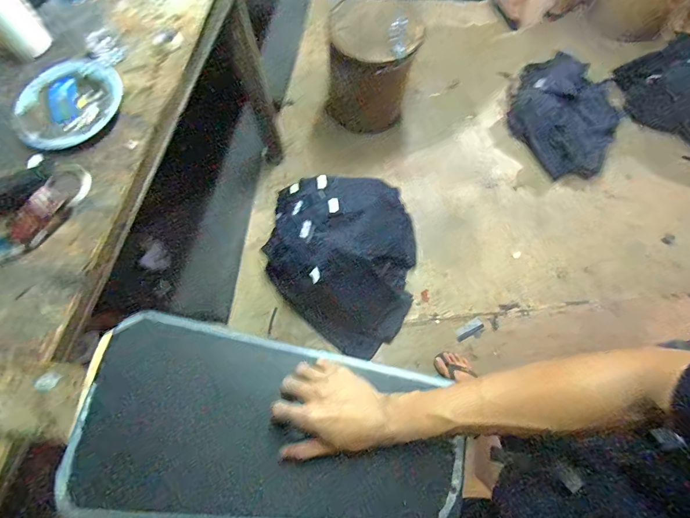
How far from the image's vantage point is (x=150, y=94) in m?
0.730

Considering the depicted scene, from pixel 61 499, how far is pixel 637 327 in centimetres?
167.3

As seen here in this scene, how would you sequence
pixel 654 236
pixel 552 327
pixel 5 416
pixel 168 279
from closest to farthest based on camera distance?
pixel 5 416
pixel 168 279
pixel 552 327
pixel 654 236

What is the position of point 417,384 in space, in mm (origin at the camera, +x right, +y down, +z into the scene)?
(97, 169, 501)

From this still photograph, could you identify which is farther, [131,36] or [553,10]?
[553,10]

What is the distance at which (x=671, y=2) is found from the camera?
183.1 cm

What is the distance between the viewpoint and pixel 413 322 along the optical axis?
142.5 cm

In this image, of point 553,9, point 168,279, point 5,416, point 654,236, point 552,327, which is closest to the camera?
point 5,416

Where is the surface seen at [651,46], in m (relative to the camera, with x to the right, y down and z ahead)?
(1.641, -1.135, 1.991)

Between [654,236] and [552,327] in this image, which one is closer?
[552,327]

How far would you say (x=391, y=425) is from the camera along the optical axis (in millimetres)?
408

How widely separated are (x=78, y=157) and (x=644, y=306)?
1.776m

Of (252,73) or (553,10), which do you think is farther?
(553,10)

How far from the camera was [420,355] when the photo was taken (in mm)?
1395

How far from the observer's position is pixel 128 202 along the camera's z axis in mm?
695

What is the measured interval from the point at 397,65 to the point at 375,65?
8.7cm

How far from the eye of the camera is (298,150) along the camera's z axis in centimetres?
168.2

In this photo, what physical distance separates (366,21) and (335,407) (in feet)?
4.485

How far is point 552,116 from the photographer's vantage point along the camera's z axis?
1.737m

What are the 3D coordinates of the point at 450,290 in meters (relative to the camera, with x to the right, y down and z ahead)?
(0.419, 0.126, 1.479)

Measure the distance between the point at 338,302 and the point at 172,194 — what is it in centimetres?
70.9

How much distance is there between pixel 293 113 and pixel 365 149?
36.6cm

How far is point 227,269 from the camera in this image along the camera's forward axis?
1.455 metres
